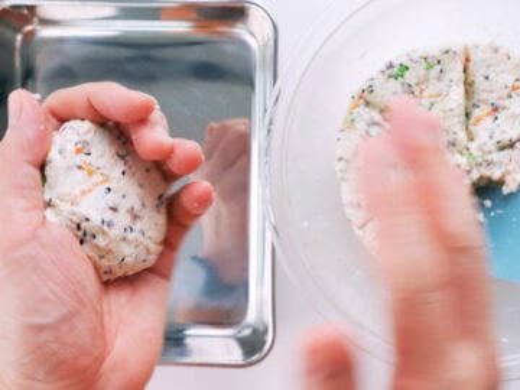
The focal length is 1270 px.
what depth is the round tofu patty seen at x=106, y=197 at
It's 593 millimeters away.
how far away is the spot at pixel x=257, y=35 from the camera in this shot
I'd say 695 millimeters.
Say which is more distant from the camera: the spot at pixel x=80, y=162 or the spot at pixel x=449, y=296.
The spot at pixel x=80, y=162 is further away.
